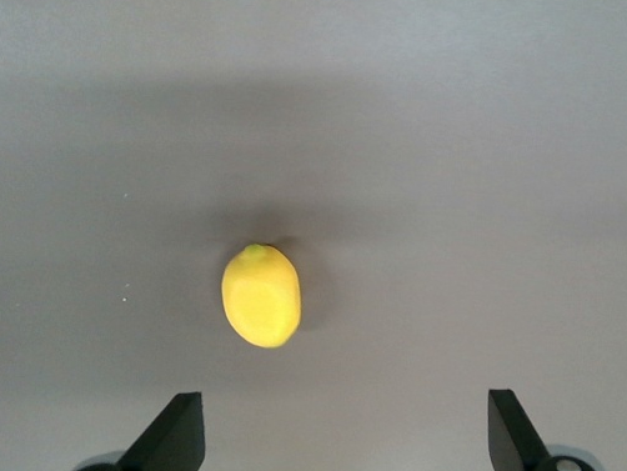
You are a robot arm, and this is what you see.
**Question:** what depth is the lemon at
Use cm.
**Answer:** 38.0

**Question:** How wide do my fingers need to spread to hold the lemon? Use cm.
**Answer:** 6.1

**Question:** How long does the lemon measure from end to end? Use cm.
**Answer:** 8.6

